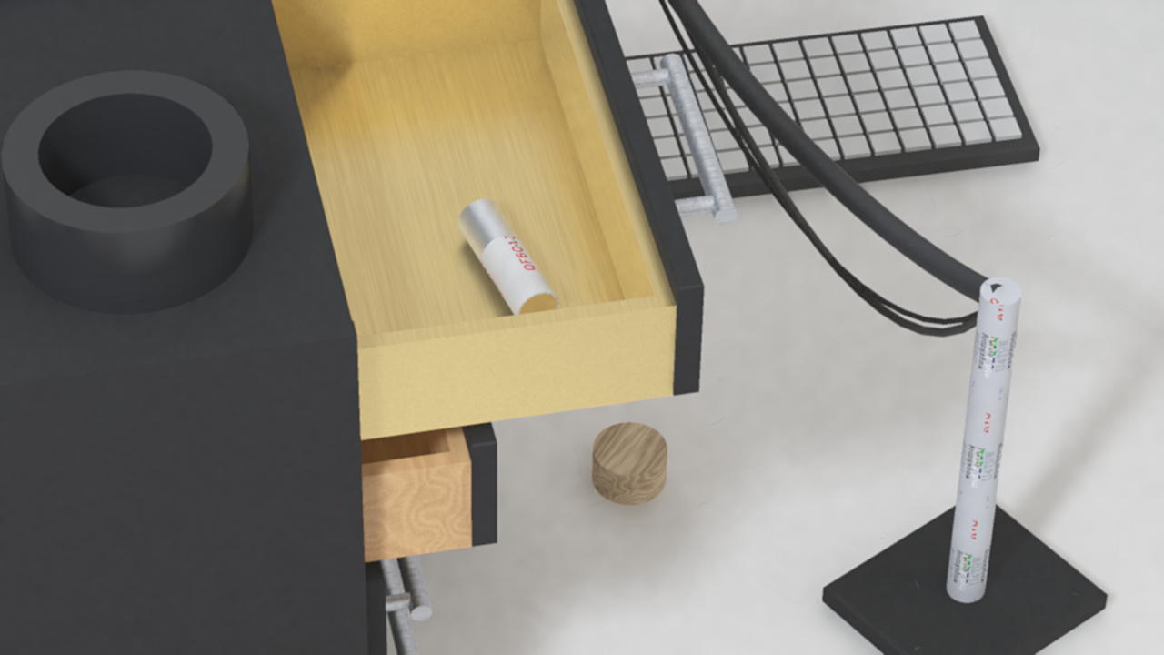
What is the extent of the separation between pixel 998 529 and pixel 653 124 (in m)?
0.383

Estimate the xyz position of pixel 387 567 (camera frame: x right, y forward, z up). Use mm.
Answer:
(-103, 2122, -127)

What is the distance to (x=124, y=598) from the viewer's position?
1808mm

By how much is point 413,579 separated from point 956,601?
0.326m

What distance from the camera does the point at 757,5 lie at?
254.8 cm

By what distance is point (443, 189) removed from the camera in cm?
191.3

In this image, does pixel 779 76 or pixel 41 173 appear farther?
pixel 779 76

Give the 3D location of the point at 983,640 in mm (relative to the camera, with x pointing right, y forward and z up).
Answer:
(215, 2138, -168)

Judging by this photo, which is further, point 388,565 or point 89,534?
point 388,565

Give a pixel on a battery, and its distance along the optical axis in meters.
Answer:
(506,258), 1.849 meters

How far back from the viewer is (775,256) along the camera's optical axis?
7.802ft

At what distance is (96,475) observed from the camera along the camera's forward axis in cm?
175.1

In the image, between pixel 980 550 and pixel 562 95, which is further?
pixel 980 550

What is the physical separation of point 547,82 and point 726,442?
0.360 meters

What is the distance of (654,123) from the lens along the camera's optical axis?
7.998ft

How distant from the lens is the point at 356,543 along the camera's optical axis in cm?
181.6

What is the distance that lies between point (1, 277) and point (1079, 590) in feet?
2.260

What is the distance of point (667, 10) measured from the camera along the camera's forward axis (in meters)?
2.145
